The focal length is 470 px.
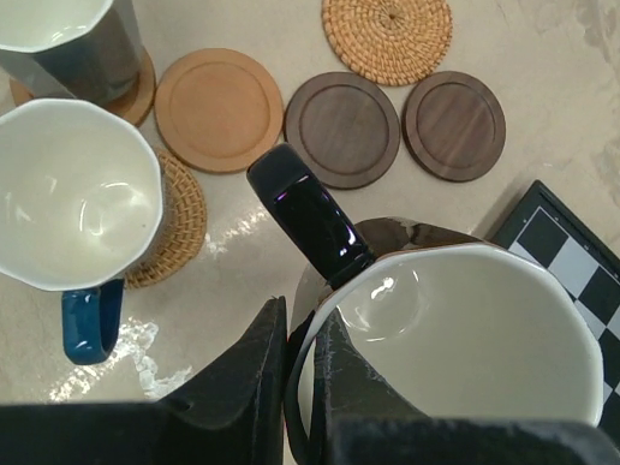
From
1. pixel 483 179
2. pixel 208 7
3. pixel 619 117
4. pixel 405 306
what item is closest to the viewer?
pixel 405 306

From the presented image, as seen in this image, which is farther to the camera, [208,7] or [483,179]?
[483,179]

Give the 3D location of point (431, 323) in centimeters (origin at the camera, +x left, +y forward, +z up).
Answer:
(-4.8, 18.1, -3.6)

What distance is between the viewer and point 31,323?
1.011 ft

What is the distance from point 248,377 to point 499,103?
14.25 inches

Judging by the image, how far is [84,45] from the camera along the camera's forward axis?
0.219 metres

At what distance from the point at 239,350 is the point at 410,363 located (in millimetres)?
101

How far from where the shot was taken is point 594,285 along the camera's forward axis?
1.204 ft

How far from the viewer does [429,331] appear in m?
0.182

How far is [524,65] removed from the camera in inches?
15.44

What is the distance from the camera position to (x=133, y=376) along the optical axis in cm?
31.7

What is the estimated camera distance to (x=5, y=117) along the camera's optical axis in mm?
203

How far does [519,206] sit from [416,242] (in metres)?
0.272

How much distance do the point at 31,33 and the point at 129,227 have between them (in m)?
0.124

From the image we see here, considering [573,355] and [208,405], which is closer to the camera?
[208,405]

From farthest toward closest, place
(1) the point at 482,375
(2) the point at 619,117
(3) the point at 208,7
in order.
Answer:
1. (2) the point at 619,117
2. (3) the point at 208,7
3. (1) the point at 482,375

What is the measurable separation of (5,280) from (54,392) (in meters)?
0.079

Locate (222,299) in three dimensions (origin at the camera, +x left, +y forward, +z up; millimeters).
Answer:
(61, 332, -47)

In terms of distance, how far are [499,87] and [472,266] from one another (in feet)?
0.994

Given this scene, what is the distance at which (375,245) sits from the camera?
0.131 meters

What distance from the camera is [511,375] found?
0.145 m

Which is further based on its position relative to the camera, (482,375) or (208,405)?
(482,375)

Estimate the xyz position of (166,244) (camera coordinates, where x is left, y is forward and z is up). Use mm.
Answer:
(97, 322, -8)
